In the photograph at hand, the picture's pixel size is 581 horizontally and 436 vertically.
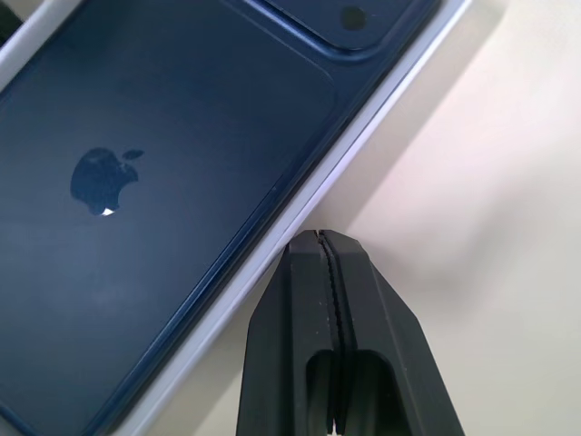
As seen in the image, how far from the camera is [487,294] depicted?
3.86 inches

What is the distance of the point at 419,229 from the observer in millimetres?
102

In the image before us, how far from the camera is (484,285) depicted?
99mm

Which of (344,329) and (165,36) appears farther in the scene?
(165,36)

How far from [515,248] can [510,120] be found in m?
0.037

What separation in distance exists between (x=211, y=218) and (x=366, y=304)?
44mm

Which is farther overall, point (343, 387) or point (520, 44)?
point (520, 44)

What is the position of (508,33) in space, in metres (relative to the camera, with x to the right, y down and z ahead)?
(0.066, -0.055, 0.105)

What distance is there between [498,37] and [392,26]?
0.118ft

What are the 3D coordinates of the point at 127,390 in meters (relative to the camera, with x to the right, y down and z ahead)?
(-0.036, 0.040, 0.081)

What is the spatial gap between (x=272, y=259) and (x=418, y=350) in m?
0.037

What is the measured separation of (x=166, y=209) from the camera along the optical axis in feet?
0.292

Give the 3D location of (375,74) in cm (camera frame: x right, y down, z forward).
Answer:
(2.4, -3.8, 9.4)

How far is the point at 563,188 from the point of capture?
0.331 ft

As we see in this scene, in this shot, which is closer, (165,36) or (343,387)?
(343,387)

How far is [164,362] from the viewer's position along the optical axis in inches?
3.21

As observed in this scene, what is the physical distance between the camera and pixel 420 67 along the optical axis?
0.314ft

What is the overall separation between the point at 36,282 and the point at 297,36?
3.57 inches

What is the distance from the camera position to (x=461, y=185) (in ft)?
0.337

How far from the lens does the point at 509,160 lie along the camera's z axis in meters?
0.103
